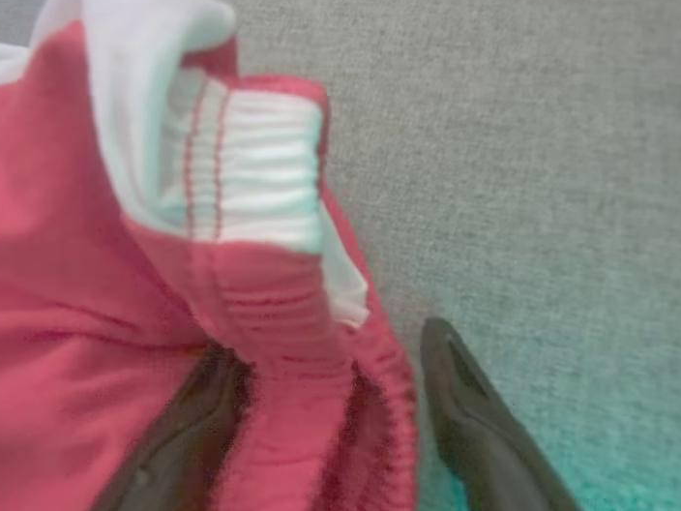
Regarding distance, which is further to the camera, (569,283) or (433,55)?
(433,55)

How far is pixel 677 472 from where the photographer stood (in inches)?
2.93

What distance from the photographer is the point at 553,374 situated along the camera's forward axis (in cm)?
8.4

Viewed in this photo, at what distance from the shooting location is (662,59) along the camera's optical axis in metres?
0.112

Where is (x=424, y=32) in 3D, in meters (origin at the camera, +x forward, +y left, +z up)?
(0.131, -0.022, 0.058)

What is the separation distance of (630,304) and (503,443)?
3.7 centimetres

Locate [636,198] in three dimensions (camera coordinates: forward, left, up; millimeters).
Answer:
(97, -59, 11)

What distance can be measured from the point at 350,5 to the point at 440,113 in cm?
5.1

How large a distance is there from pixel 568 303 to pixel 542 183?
0.027 meters

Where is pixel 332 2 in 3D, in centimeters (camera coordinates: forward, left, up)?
(14.4, 0.3, 7.3)

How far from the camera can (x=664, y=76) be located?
110 millimetres

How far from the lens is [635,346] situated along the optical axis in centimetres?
8.4

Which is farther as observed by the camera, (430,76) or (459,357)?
(430,76)

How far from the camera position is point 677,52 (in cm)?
11.3

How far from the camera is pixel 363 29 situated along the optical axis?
0.136m

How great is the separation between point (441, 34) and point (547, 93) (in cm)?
3.3

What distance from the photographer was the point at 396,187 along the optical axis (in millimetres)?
108

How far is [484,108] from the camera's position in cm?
11.4

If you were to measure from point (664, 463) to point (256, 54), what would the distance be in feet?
0.442

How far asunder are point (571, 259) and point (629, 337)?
0.018m

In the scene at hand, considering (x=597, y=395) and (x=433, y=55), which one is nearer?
(x=597, y=395)
